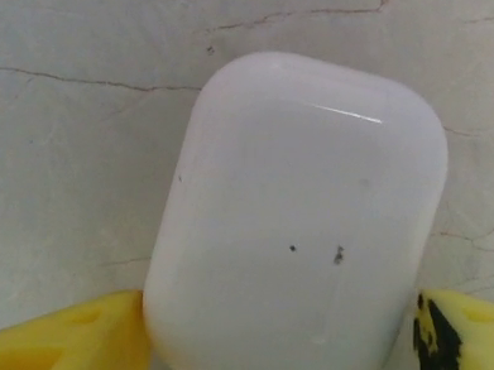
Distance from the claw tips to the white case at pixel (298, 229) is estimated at 23 mm.
